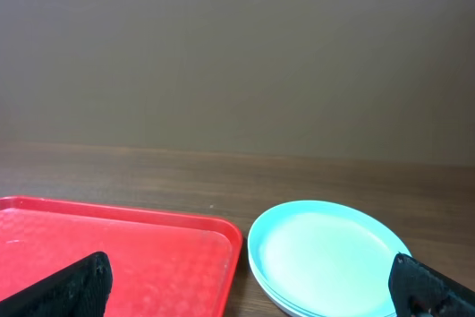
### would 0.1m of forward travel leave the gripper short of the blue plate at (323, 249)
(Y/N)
Y

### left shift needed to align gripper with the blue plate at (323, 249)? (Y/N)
N

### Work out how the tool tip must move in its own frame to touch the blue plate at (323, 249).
right 0.088m, then down 0.177m, then forward 0.208m

